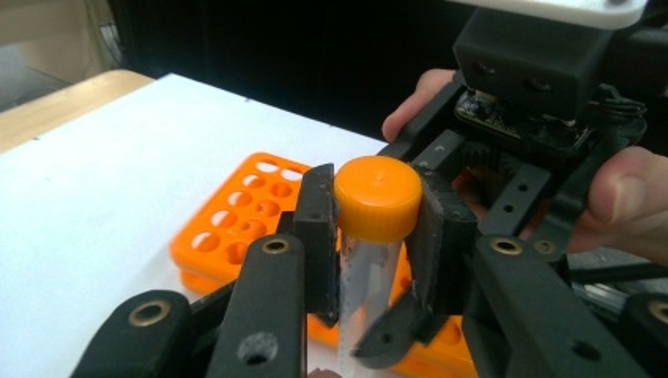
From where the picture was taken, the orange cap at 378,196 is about 90 millimeters away.
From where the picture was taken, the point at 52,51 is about 1595 millimeters away.
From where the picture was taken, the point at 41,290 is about 230 millimeters away.
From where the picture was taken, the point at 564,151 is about 114 millimeters away.
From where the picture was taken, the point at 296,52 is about 1075 millimeters away.
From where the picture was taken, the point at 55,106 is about 422 millimeters away.
